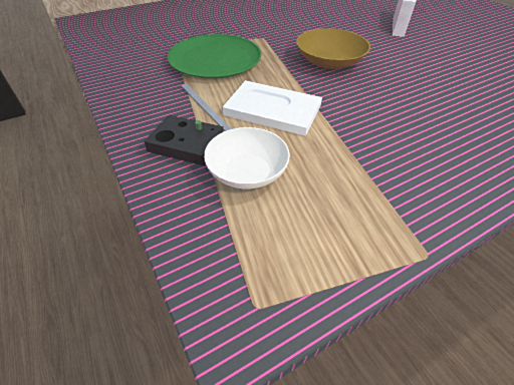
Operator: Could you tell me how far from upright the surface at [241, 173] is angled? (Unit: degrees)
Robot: 90
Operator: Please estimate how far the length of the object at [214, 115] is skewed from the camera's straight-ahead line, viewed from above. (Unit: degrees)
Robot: 34
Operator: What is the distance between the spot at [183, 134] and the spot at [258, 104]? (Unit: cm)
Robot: 15
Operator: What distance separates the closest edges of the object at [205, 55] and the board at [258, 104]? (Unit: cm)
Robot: 3
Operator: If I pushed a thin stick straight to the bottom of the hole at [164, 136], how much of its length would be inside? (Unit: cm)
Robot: 2
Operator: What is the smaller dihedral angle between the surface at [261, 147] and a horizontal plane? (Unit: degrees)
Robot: 41
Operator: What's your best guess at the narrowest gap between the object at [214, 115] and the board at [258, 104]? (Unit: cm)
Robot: 1
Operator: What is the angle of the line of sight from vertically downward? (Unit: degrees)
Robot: 42
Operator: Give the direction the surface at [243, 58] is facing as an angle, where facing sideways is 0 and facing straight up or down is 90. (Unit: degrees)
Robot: 90
